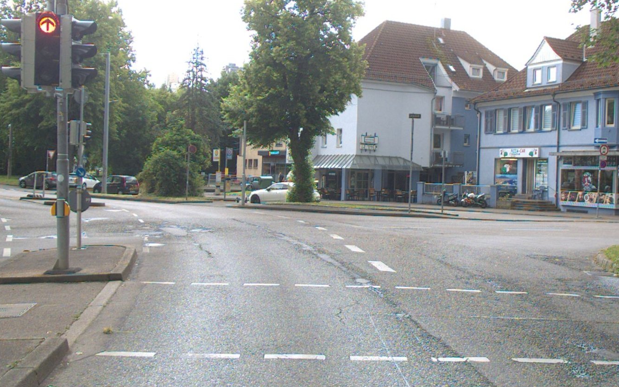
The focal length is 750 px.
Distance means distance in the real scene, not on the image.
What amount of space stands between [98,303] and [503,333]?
14.4 feet

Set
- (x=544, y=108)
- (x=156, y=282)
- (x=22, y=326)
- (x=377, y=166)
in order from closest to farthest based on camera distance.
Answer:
(x=22, y=326) < (x=156, y=282) < (x=544, y=108) < (x=377, y=166)

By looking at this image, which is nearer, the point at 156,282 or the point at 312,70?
the point at 156,282

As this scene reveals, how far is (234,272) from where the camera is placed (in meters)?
11.6

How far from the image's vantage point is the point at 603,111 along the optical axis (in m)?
43.0

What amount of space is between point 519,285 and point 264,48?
2603cm

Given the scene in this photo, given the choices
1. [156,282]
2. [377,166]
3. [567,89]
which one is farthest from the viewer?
[377,166]

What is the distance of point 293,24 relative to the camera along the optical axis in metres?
33.4

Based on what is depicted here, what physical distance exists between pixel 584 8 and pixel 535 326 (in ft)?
41.8

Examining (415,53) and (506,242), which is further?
(415,53)

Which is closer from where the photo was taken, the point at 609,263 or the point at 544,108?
the point at 609,263

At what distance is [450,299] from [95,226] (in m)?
14.1

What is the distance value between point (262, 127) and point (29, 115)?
3978 cm

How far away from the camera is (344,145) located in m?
58.1

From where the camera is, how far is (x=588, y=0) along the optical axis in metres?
16.3

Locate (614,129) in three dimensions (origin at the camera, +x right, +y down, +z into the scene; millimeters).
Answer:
(17777, -3557, 42615)

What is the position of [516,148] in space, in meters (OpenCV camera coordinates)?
(14.12, -2.93, 50.29)

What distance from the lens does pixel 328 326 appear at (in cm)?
764

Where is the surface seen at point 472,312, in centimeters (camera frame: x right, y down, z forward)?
(187, 130, 853)

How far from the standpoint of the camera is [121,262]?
11.7m

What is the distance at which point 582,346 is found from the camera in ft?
22.3

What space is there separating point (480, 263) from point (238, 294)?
6119 mm

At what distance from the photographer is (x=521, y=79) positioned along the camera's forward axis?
52.6m
